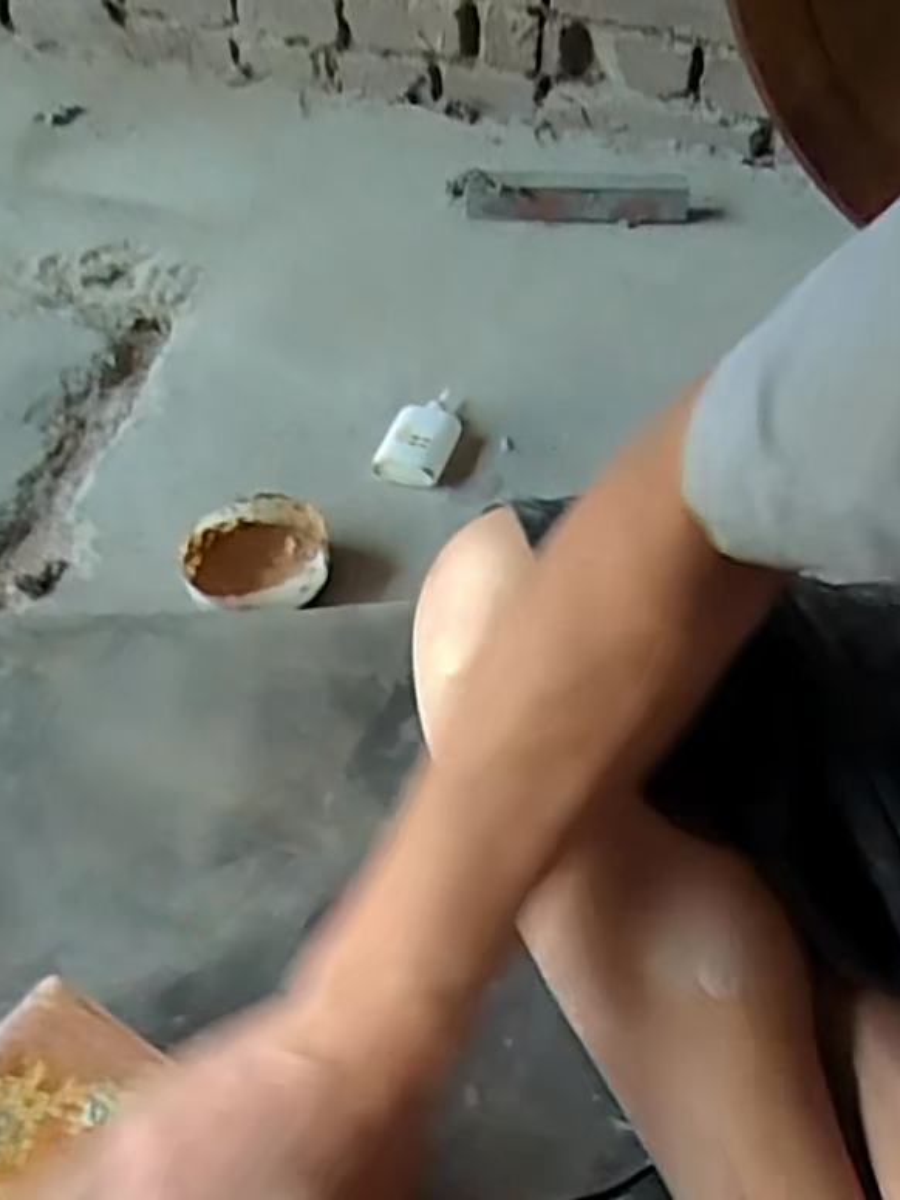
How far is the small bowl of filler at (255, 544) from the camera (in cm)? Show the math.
Edge pixels: (180, 552), (330, 552)
True size ≈ 10.4 cm
Apparent size = 330 - 180 = 150 px
Focal length ≈ 1020 px
Depth = focal length * true size / apparent size = 1020 * 10.4 / 150 = 70.7 cm
